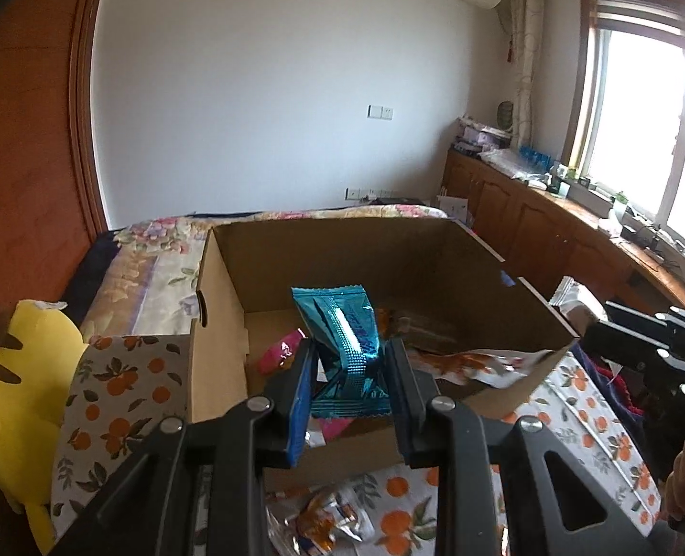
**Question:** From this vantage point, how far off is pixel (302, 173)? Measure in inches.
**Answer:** 72.4 in.

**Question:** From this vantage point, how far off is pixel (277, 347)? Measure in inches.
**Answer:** 11.1 in.

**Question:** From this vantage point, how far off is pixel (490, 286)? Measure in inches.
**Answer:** 12.1 in.

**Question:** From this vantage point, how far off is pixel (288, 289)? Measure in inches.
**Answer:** 14.0 in.

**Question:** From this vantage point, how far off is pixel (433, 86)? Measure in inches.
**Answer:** 64.7 in.

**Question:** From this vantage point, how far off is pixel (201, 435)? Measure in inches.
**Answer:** 2.6 in.

